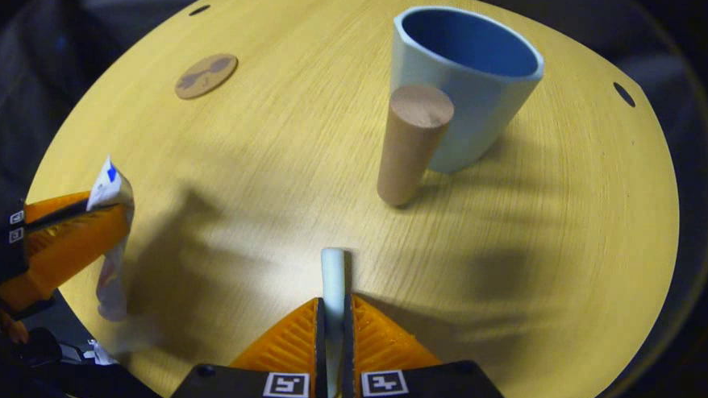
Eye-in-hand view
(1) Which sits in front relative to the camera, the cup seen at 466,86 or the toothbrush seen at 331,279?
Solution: The cup.
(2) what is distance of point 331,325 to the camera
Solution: 130mm.
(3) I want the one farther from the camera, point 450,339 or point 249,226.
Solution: Point 249,226.
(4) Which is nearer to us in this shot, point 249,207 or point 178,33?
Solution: Point 249,207.
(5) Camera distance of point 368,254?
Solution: 155mm.
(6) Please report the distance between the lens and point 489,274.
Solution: 146mm.
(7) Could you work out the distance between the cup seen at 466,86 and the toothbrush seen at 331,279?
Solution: 128mm.
